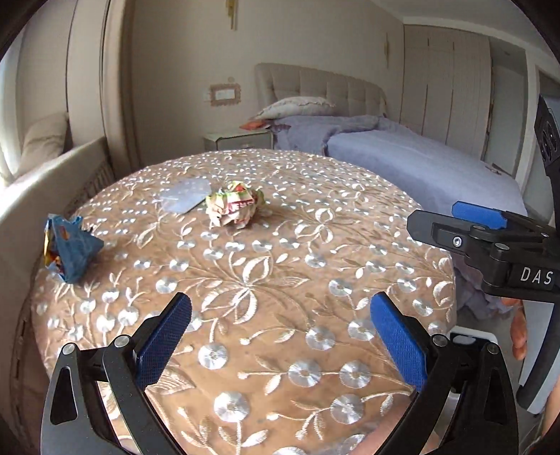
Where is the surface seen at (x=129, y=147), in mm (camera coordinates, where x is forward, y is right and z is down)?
(967, -840, -460)

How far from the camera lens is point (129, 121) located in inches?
40.52

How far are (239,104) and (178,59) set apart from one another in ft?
2.305

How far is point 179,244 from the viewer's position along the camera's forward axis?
0.266 m

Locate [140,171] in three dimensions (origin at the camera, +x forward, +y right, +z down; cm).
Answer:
(53.9, -40.7, -16.8)

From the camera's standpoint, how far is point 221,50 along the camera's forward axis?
134.3 cm

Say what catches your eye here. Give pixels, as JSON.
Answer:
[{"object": "white bin", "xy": [472, 339]}]

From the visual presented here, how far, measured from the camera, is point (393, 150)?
1.012m

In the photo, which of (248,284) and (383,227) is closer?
(248,284)

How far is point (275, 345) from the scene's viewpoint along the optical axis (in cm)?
15.9

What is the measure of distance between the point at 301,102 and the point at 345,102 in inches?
36.94

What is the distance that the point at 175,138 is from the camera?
1552 mm

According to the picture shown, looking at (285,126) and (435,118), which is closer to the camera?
(285,126)

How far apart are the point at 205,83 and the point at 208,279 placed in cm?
181.9

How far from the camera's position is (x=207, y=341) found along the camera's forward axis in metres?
0.158

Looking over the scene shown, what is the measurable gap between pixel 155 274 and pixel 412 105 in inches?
152.97

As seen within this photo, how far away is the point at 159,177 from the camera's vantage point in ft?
1.598

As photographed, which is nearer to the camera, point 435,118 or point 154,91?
point 154,91
